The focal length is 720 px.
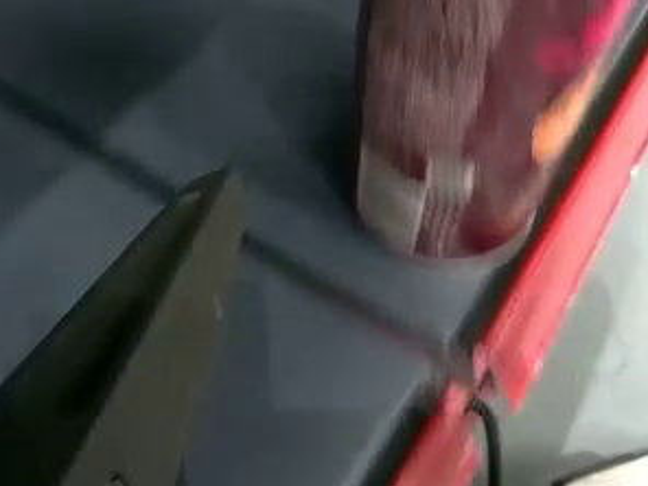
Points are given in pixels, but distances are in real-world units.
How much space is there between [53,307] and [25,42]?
0.105 m

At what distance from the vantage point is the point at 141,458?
0.092 m

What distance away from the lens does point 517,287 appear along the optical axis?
237 mm

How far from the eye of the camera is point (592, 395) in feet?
3.695

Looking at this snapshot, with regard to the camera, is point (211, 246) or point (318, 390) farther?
point (318, 390)

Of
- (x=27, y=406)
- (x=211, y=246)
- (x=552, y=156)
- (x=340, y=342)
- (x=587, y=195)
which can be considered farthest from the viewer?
(x=587, y=195)

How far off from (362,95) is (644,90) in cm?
14.7

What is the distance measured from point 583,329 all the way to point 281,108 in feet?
3.409

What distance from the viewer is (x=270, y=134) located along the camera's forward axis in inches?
10.35

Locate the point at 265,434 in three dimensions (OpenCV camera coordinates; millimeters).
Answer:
(-15, 55, 215)

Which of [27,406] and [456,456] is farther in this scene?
[456,456]

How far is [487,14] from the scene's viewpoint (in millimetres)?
147

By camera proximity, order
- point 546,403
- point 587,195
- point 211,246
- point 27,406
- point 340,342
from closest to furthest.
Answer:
point 27,406 < point 211,246 < point 340,342 < point 587,195 < point 546,403

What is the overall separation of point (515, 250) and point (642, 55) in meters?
0.112

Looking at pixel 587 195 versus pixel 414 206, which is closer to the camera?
pixel 414 206

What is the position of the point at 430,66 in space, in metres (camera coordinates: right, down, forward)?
(0.025, -0.041, 0.166)

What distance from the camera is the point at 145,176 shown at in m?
0.257

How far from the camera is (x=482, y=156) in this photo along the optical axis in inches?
7.35

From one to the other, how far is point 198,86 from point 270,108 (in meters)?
0.027

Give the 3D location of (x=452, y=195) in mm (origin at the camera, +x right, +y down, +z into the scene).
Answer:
(37, -13, 203)

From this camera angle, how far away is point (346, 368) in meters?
0.223

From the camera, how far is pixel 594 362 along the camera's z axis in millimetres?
1151

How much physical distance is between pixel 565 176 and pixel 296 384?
122 mm
